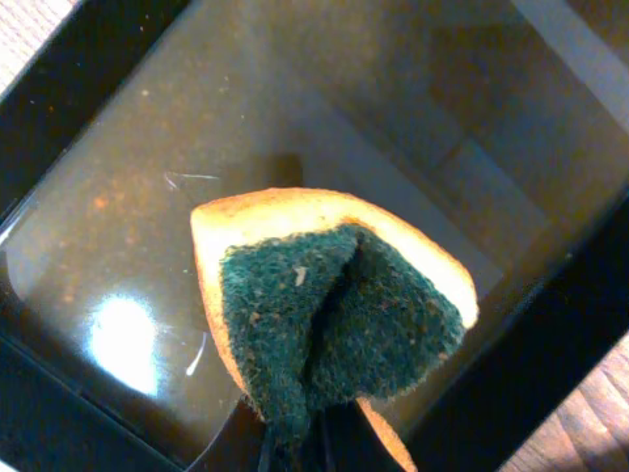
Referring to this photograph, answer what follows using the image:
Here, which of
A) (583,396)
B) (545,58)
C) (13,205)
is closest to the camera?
(13,205)

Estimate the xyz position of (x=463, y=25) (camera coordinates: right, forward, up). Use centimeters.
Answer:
(5.5, 15.9, 7.8)

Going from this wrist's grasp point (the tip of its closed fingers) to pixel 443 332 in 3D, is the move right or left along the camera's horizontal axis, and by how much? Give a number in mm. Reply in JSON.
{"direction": "right", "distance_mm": 27}

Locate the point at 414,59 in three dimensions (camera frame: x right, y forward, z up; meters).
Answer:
(0.037, 0.158, 0.065)

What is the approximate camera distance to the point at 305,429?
0.07m

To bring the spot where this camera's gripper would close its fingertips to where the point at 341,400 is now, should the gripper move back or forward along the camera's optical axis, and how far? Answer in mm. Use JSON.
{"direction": "back", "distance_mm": 19}

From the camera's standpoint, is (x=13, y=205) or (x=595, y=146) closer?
(x=13, y=205)

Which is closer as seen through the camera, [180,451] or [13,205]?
[13,205]

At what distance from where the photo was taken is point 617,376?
192 mm

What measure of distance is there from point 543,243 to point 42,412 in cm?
19.7

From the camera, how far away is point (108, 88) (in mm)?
141

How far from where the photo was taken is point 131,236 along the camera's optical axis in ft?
0.50

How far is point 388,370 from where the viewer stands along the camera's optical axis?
77 mm

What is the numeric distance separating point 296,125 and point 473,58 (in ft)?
0.23

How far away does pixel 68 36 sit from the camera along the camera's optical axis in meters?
0.11

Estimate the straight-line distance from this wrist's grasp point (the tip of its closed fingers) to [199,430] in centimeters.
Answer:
9.3

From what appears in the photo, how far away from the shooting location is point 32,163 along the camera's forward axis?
13.6cm

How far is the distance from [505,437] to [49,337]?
166 mm

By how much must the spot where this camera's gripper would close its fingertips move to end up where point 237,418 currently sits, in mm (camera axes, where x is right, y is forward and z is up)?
(-7, -27, 5)

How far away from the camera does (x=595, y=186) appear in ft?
0.57

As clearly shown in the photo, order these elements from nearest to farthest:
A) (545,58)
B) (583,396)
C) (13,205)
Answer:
1. (13,205)
2. (545,58)
3. (583,396)

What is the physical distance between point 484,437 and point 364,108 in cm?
12.5

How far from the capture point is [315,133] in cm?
15.7

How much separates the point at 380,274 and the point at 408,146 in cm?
9.8

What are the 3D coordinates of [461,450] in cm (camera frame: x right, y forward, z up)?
(5.3, 15.4, -7.7)

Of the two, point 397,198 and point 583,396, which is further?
point 583,396

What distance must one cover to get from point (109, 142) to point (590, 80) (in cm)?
18.2
